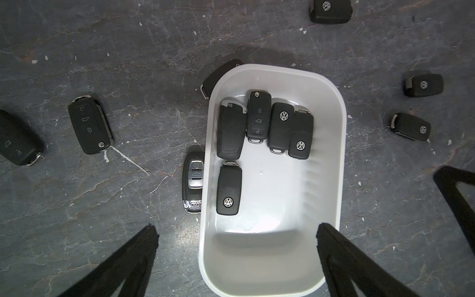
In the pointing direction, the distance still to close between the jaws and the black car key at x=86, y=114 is 14 centimetres.
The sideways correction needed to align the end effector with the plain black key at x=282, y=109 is 7 centimetres to the right.
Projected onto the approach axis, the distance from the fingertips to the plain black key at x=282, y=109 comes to 17 centimetres.
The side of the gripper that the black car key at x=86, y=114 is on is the left.
